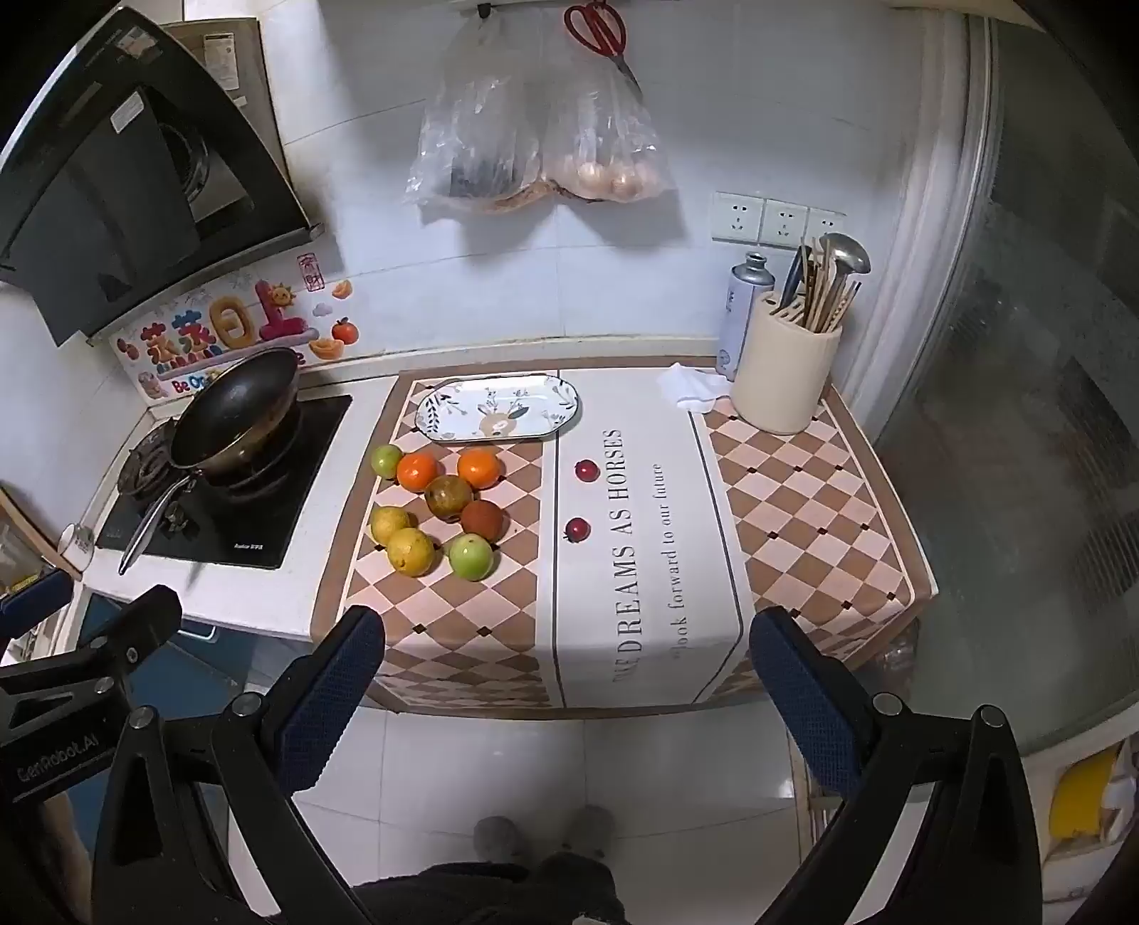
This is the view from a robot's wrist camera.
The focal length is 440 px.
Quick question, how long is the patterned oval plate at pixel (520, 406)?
about 27.9 cm
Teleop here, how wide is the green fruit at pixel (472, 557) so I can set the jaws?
about 5.4 cm
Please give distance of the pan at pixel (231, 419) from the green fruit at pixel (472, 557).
about 62.2 cm
